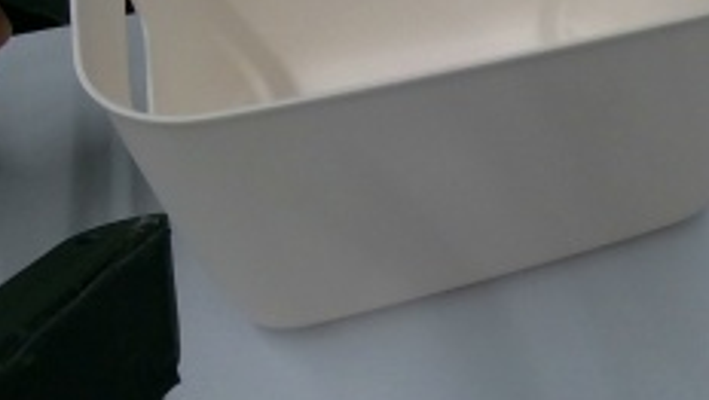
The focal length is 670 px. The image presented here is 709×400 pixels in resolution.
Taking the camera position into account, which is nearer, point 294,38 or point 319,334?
point 319,334

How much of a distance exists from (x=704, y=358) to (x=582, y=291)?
60 millimetres

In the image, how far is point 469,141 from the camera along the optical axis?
0.214 m

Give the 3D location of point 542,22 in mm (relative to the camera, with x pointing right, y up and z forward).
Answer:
(117, 110, 400)

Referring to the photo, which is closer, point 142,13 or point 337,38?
point 142,13

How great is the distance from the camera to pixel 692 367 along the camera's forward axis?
0.897ft

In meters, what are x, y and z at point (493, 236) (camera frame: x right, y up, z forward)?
(0.057, -0.015, 0.268)

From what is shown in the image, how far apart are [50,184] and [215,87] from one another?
0.327 feet

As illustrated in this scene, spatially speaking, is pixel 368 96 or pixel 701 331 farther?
pixel 701 331

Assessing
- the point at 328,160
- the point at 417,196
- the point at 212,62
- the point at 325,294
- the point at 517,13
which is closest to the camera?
the point at 328,160

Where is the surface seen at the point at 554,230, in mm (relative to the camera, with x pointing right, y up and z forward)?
(86, -13, 277)

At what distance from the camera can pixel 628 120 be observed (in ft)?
0.738

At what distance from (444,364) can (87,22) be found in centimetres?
19.1

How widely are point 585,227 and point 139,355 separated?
235 mm

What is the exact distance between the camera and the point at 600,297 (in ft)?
0.979

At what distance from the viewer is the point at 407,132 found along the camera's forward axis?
20.4cm

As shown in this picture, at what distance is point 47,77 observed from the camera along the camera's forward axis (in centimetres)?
41.6

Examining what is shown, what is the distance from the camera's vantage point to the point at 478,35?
1.308ft

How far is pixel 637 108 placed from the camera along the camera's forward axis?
221 mm

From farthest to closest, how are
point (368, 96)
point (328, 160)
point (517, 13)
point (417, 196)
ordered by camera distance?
1. point (517, 13)
2. point (417, 196)
3. point (328, 160)
4. point (368, 96)

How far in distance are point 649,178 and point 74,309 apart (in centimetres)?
24.3

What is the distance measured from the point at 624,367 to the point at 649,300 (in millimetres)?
37

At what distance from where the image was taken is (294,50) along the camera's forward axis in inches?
15.15
